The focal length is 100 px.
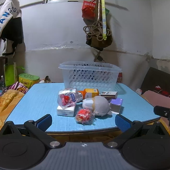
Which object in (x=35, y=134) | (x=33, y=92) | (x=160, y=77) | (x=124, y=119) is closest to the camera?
(x=35, y=134)

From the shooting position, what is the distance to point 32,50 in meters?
1.067

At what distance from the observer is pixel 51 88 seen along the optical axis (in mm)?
482

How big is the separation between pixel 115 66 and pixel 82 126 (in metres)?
0.361

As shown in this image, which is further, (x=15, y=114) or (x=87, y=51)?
(x=87, y=51)

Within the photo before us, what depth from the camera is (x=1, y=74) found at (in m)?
1.008

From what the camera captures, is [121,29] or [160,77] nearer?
[160,77]

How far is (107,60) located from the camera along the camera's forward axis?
1196mm

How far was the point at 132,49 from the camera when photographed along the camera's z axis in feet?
3.844

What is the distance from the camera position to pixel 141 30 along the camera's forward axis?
1.083m

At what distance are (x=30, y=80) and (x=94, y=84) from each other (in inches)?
35.80

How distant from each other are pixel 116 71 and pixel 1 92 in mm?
1296

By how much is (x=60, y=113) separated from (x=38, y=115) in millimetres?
74

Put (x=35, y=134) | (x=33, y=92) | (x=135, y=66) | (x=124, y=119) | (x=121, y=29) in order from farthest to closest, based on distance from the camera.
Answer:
(x=135, y=66) → (x=121, y=29) → (x=33, y=92) → (x=124, y=119) → (x=35, y=134)

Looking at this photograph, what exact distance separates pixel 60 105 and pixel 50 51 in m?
1.016

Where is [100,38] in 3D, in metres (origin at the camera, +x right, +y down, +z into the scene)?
(0.148, -0.459, 0.865)

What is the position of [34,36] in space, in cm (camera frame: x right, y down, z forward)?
(-63.5, -63.9, 101.3)

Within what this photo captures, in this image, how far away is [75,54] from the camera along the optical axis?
3.759ft

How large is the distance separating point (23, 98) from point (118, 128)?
0.393 m

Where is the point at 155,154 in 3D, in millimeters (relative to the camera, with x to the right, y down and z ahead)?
(43, 40, 35)

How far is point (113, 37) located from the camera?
1112mm

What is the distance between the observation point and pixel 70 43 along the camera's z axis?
3.616 ft
